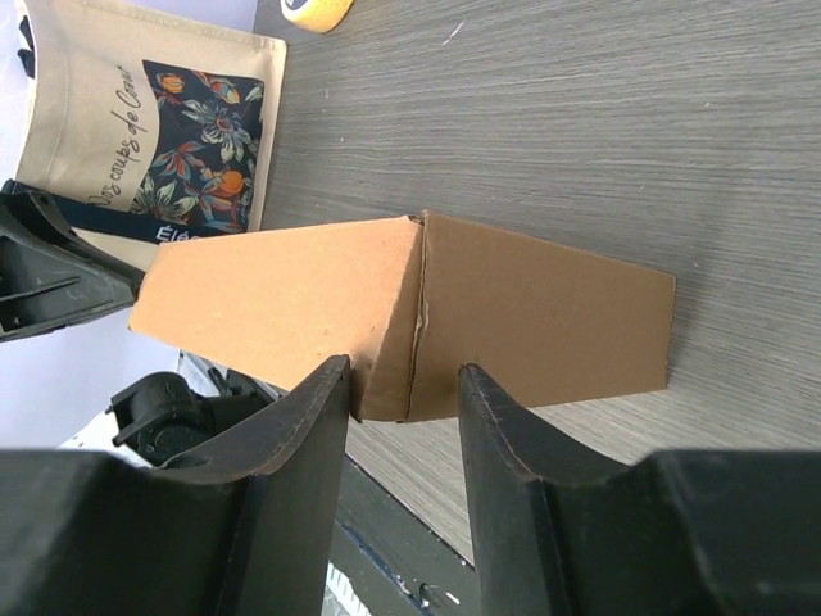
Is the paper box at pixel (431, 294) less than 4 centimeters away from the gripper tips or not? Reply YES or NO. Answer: YES.
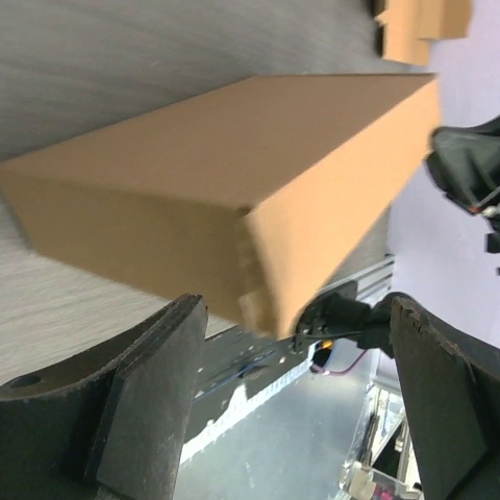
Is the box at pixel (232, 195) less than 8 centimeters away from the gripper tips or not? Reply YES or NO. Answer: YES.
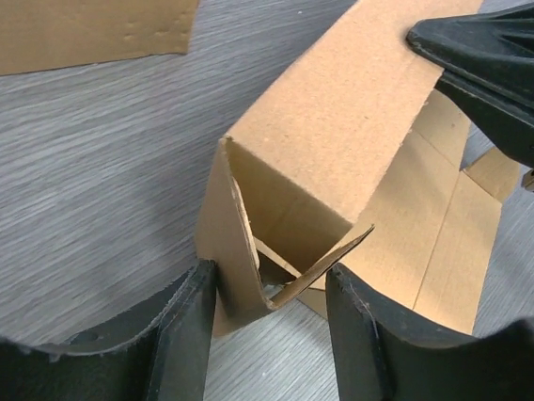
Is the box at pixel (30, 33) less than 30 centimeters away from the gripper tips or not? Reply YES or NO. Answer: YES.
